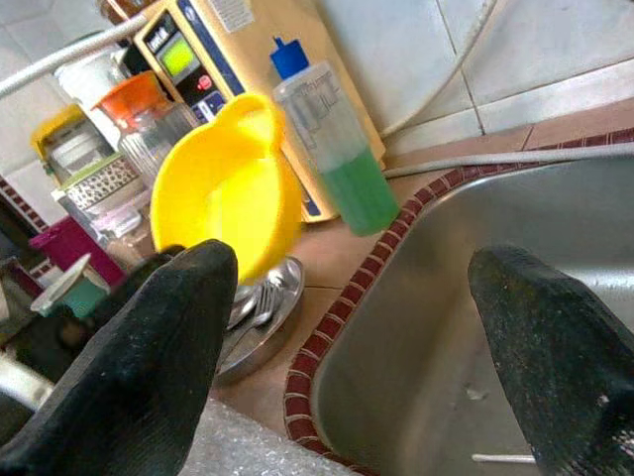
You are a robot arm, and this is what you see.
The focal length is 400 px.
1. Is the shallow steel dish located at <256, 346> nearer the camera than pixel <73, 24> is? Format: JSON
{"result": true}
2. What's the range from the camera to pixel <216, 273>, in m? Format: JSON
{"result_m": 0.085}
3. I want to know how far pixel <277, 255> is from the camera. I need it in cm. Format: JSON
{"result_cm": 25.1}
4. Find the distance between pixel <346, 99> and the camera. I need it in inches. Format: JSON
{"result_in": 14.7}
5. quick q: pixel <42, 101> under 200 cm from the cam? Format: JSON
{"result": true}
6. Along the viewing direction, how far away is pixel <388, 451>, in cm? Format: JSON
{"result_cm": 34.3}
